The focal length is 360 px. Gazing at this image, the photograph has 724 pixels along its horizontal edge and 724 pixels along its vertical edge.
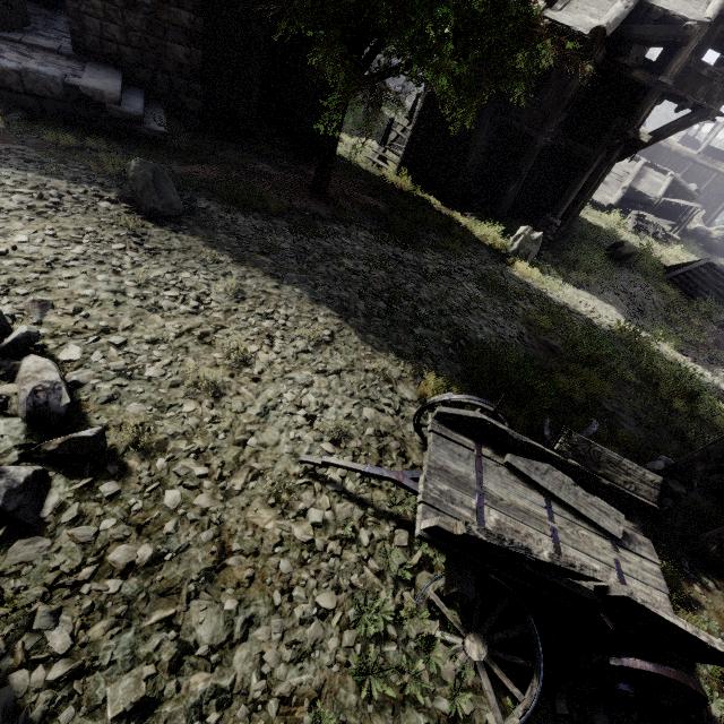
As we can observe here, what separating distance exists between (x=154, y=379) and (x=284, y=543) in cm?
248

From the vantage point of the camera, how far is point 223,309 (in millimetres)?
5797

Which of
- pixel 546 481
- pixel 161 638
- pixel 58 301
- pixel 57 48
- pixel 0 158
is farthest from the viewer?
pixel 57 48

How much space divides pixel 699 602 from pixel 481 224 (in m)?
13.2

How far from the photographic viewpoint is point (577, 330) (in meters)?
9.81

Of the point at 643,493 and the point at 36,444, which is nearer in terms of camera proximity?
the point at 36,444

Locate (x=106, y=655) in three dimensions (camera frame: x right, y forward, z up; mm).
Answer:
(-1758, 2494, -2023)

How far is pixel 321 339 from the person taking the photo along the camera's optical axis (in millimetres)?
6086

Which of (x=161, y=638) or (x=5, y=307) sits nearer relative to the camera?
(x=161, y=638)

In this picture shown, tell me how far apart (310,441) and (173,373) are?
190cm

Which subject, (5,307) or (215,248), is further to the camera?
(215,248)

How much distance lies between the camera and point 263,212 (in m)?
9.27

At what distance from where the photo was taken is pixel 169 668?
2.56m

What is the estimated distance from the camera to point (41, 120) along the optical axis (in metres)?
8.96

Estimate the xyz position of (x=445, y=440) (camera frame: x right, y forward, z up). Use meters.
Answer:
(0.94, 4.10, -0.89)

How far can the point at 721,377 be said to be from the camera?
13.3 m

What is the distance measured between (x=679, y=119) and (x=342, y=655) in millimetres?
22980

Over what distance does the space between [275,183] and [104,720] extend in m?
11.6

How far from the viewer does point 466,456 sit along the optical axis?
4043mm

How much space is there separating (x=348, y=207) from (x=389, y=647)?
11.6 meters

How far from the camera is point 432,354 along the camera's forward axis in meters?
7.03

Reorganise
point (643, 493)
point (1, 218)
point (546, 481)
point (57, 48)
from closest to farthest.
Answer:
1. point (546, 481)
2. point (643, 493)
3. point (1, 218)
4. point (57, 48)

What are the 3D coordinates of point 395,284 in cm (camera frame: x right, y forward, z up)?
(80, 872, 187)
